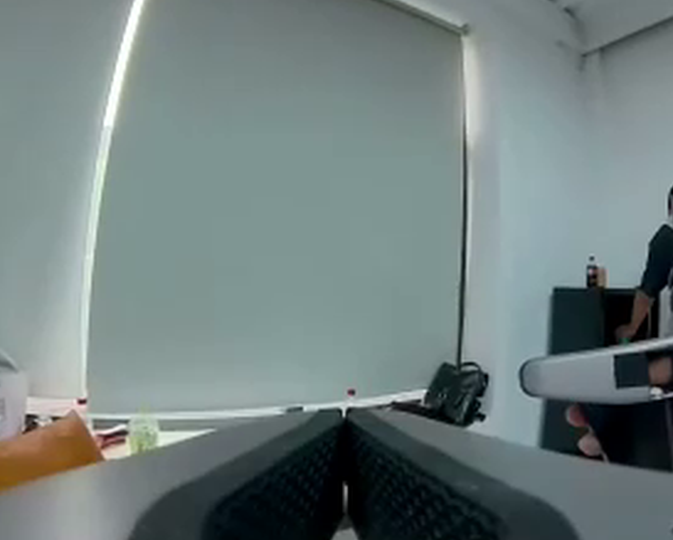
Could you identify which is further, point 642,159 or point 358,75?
point 642,159

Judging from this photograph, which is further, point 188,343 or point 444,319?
point 444,319

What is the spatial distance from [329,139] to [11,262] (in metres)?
1.38

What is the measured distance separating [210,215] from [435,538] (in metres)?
1.43

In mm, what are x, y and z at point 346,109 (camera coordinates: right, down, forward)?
(45, -739, 1622)

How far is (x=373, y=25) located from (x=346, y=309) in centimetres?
143.6

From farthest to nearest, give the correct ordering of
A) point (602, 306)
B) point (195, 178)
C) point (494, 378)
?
point (494, 378) > point (602, 306) > point (195, 178)

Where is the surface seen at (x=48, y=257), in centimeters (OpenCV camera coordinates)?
(-106.5, -2.2, 119.2)

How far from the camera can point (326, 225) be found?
1593mm

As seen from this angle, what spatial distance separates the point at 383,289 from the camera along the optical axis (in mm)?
1719

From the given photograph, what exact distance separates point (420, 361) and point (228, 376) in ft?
3.01

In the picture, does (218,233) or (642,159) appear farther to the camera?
(642,159)

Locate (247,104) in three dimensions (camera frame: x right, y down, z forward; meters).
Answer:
(-0.372, -0.680, 1.431)

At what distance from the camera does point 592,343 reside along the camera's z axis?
1.56 metres

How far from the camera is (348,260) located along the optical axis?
5.384 ft

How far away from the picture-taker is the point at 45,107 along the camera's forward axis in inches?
44.63

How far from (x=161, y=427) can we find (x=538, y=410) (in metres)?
1.87

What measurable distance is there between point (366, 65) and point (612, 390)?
182.7 cm

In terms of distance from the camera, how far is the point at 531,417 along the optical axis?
186.1cm

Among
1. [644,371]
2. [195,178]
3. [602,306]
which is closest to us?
[644,371]

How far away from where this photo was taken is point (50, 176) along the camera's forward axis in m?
1.17

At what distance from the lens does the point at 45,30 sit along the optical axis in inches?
42.89

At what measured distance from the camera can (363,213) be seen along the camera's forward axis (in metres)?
1.67
